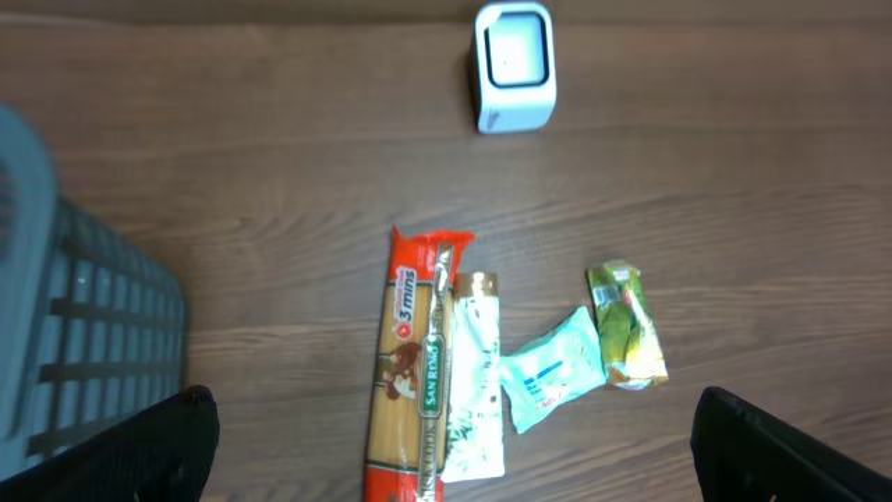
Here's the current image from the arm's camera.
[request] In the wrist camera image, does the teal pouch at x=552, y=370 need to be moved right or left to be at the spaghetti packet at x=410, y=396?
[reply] left
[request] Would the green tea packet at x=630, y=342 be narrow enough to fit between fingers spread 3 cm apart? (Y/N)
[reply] N
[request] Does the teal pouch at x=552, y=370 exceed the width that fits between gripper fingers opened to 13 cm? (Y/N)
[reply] N
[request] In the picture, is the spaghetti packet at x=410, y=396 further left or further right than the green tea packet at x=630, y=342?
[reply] left
